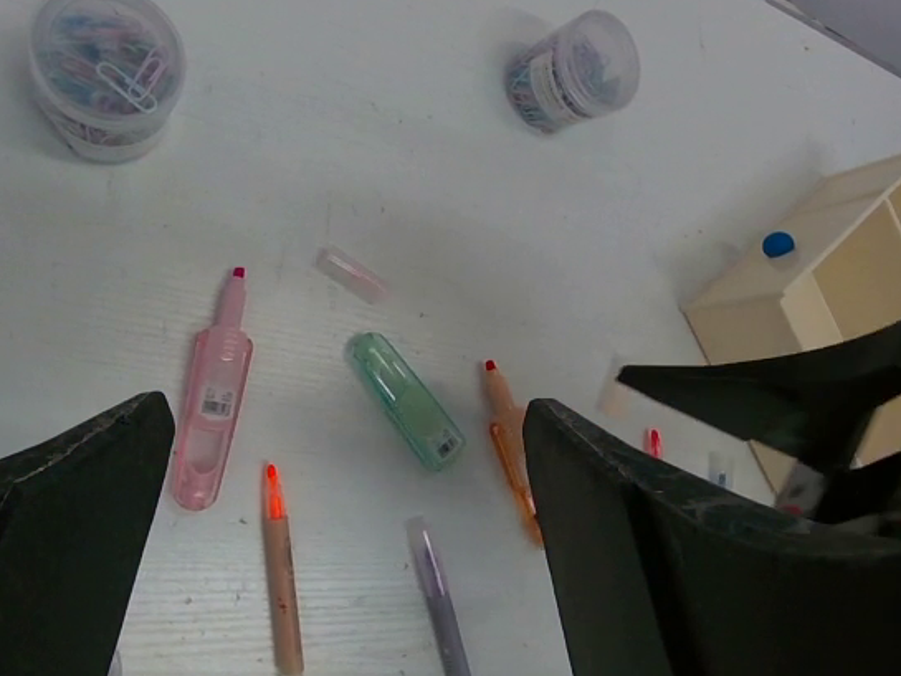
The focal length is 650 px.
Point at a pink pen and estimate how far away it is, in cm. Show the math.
Position in the image: (224, 347)
Opposite edges: (190, 507), (240, 268)
Apparent size = √((240 - 190)² + (507 - 268)²) = 244 px
True size ≈ 11.6 cm
Depth = focal length · true size / apparent size = 650 · 11.6 / 244 = 30.9 cm
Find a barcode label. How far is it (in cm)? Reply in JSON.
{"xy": [217, 405], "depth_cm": 30.3}
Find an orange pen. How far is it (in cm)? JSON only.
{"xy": [506, 423], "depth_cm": 37.6}
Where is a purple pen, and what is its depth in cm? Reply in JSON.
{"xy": [425, 556], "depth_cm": 35.4}
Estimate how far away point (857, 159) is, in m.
0.564
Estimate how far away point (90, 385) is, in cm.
29.3
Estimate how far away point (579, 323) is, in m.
0.415
